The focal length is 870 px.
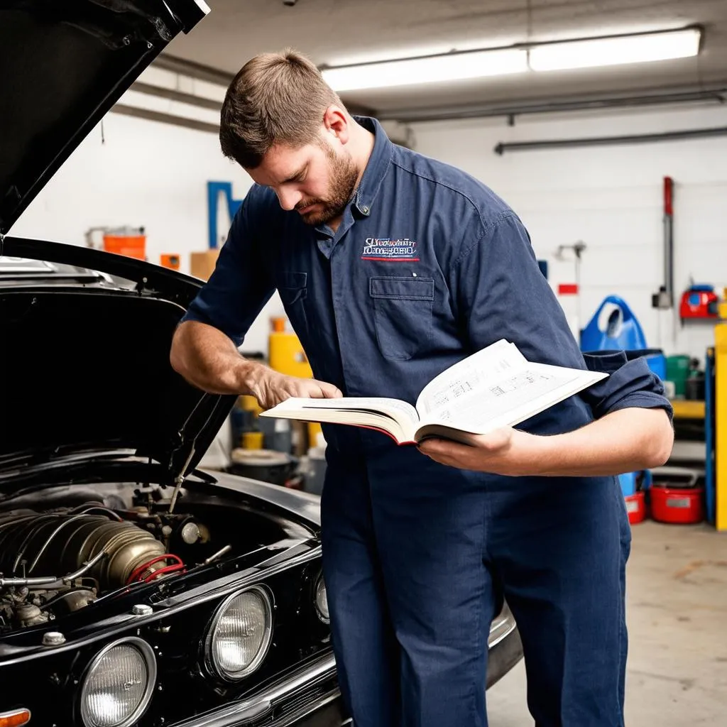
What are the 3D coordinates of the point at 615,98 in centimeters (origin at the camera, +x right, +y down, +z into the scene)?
(235, -247, 816)

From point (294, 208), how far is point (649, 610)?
3.44 metres

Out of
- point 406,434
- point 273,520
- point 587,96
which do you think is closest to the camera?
point 406,434

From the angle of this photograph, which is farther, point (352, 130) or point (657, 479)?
point (657, 479)

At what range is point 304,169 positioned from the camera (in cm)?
157

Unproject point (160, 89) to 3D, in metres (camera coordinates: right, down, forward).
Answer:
(-1.56, -2.11, 6.73)

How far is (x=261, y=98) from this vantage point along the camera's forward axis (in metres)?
1.52

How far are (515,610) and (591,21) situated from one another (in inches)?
208

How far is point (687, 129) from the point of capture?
8062mm

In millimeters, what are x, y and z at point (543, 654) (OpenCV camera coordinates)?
(334, 540, 1620)

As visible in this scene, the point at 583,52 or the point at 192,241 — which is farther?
the point at 192,241

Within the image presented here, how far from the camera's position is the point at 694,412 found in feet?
22.1

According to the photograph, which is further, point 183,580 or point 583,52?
point 583,52

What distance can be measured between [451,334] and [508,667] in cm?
114

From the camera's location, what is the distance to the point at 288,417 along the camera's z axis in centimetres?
141

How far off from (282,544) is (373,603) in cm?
49

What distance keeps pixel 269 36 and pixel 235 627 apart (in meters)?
5.12

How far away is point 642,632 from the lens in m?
4.00

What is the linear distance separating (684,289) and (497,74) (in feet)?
9.47

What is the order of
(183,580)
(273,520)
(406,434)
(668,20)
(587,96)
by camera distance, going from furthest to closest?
(587,96), (668,20), (273,520), (183,580), (406,434)

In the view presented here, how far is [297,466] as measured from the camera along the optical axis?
251 inches

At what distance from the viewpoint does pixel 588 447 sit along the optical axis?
140 centimetres

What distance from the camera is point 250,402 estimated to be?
714 cm
